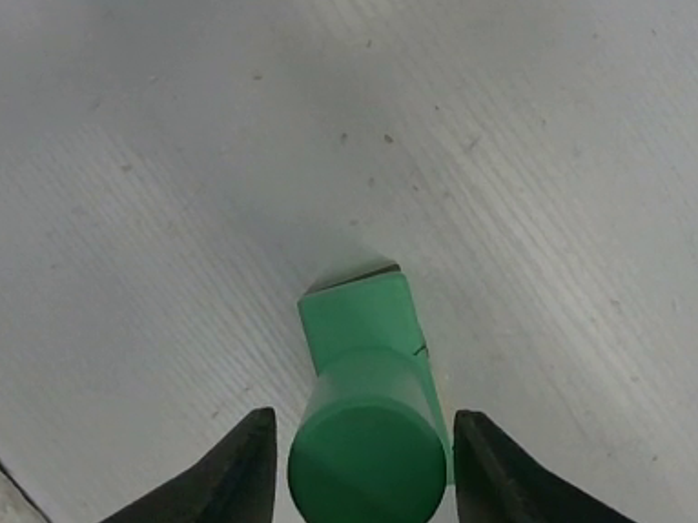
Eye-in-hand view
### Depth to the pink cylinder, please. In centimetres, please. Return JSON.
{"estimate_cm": null}

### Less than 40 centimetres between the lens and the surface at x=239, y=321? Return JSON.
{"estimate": true}

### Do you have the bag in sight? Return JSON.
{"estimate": false}

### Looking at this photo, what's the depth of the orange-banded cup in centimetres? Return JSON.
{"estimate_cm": null}

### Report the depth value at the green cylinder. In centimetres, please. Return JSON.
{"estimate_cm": 12.4}

